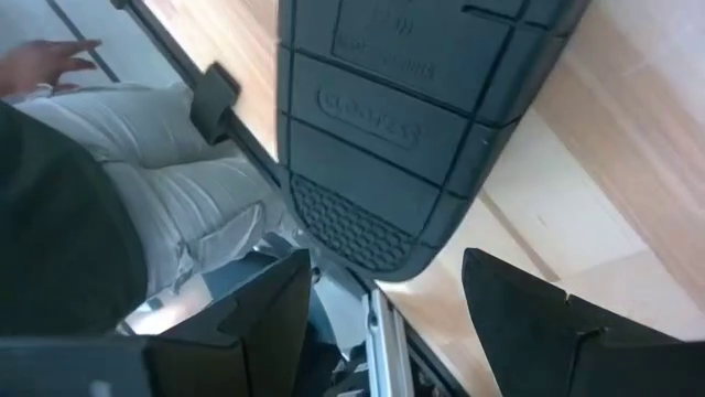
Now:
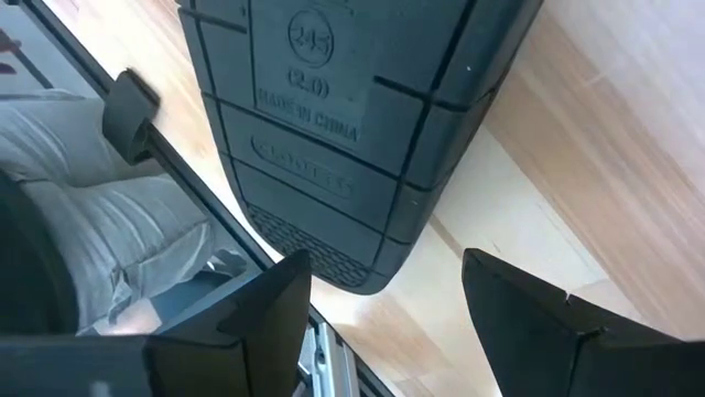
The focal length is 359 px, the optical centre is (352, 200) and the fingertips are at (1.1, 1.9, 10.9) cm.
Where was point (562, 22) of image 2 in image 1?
[609, 17]
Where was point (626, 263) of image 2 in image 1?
[665, 236]
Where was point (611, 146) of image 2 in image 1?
[656, 128]
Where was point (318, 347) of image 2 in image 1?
[371, 311]
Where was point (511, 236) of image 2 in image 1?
[556, 210]
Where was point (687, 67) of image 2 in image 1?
out of view
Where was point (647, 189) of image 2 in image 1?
[689, 168]
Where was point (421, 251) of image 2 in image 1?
[470, 221]
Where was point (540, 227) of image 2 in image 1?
[583, 202]
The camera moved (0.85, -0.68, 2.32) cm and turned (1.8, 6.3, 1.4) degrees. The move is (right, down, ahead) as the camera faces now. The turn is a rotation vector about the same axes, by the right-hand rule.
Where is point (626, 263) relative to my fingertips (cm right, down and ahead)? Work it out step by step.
Match in image 1: (665, 236)
Lens distortion: small
With the camera's turn undone = (665, 236) rotated by (-1.8, -6.3, -1.4) degrees = (603, 237)
Shift in y = 237 - 263 = -26 px
Pixels from centre = 237 - 200 = 37 px
Depth = (focal length * move down - pixels from centre * move ahead) / shift = (359 * (-0.68) - 37 * 2.32) / (-26) = (-244.12 - 85.84) / (-26) = -329.96 / (-26) = 12.7 cm
Right of the camera = (x - centre x) * depth / focal length = (626 - 352) * 12.7 / 359 = 9.7 cm
Down from the camera = (y - centre y) * depth / focal length = (263 - 200) * 12.7 / 359 = 2.2 cm
From the fingertips = (right, down, depth) - fingertips = (9.7, 2.2, 12.7) - (1.1, 1.9, 10.9) = (8.6, 0.3, 1.8) cm
Would the fingertips close on that exact spot? no
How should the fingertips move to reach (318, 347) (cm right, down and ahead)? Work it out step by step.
Match in image 1: (371, 311)
Lens distortion: small
With the camera's turn undone = (371, 311) rotated by (-1.8, -6.3, -1.4) degrees = (334, 323)
Shift in y = 323 - 347 = -24 px
Pixels from centre = 323 - 200 = 123 px
Depth = (focal length * move down - pixels from centre * move ahead) / shift = (359 * (-0.68) - 123 * 2.32) / (-24) = (-244.12 - 285.36) / (-24) = -529.48 / (-24) = 22.1 cm
Right of the camera = (x - centre x) * depth / focal length = (318 - 352) * 22.1 / 359 = -2.1 cm
Down from the camera = (y - centre y) * depth / focal length = (347 - 200) * 22.1 / 359 = 9.0 cm
From the fingertips = (right, down, depth) - fingertips = (-2.1, 9.0, 22.1) - (1.1, 1.9, 10.9) = (-3.2, 7.1, 11.2) cm
Would the fingertips close on that exact spot? no
